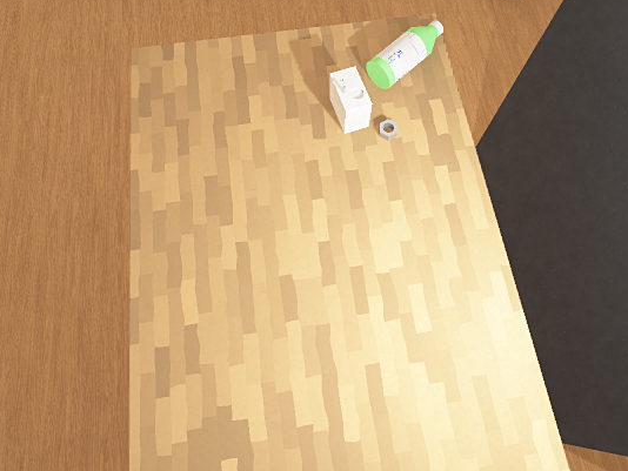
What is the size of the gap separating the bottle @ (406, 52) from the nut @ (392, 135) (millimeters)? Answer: 65
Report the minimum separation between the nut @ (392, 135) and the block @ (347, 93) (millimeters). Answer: 19
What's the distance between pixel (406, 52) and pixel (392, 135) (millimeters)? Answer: 161
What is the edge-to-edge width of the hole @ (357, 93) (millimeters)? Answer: 24
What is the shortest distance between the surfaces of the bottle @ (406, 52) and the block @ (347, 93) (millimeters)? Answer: 43
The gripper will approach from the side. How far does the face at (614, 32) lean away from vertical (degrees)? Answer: 0
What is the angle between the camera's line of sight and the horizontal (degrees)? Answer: 73
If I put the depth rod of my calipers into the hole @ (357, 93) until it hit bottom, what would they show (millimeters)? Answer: 6
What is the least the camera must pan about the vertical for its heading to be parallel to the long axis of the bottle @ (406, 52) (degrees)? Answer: 52
